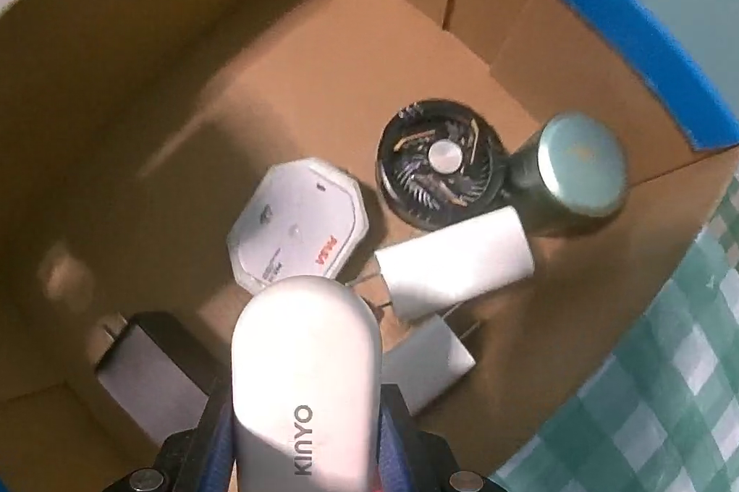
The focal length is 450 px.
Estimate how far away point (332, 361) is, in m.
0.097
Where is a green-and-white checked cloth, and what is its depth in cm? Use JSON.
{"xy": [657, 432], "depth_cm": 18.4}
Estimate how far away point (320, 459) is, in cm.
9.9
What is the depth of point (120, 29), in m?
0.171
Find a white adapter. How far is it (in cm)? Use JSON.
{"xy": [307, 347], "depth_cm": 9.6}
